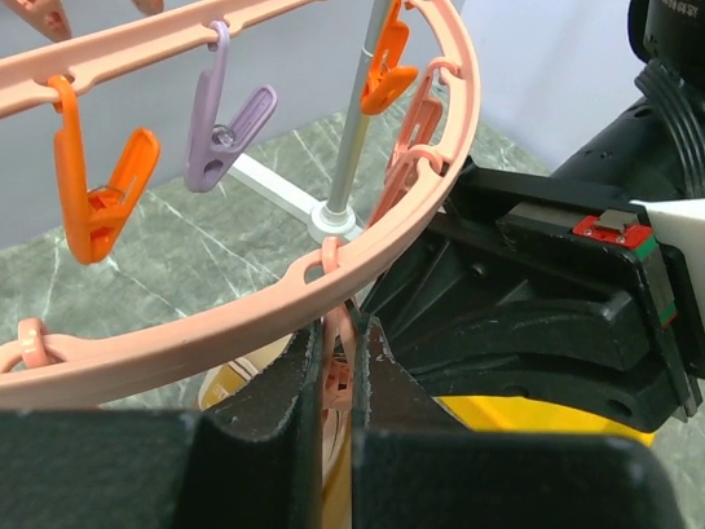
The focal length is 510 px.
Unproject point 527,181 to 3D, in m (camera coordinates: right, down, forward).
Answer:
(0.057, -0.027, 0.164)

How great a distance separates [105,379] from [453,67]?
5.69 inches

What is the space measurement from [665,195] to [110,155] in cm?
55.8

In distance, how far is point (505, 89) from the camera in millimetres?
912

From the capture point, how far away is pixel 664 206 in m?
0.123

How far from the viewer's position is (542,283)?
0.479 ft

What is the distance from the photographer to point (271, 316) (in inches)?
4.39

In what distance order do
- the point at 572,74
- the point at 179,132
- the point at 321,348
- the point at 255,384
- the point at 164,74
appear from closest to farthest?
the point at 255,384
the point at 321,348
the point at 164,74
the point at 179,132
the point at 572,74

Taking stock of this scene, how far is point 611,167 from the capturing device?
0.165 metres

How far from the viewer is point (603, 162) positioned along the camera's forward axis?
0.169 meters

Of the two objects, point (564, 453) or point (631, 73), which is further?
point (631, 73)

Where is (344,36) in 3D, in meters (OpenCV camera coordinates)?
(-0.011, -0.323, 0.718)

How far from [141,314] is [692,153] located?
49.4 centimetres

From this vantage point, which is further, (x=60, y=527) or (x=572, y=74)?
(x=572, y=74)

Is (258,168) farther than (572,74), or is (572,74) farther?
(572,74)

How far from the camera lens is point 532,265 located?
0.488ft

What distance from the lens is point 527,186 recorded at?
0.162 m

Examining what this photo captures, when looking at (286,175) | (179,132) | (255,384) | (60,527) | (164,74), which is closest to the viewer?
(60,527)

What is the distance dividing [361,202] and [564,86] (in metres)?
0.427

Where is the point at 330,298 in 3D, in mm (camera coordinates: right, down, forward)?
(-5, 8, 123)

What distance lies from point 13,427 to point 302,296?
0.081m

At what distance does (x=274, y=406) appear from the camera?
0.267 ft

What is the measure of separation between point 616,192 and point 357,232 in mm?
501
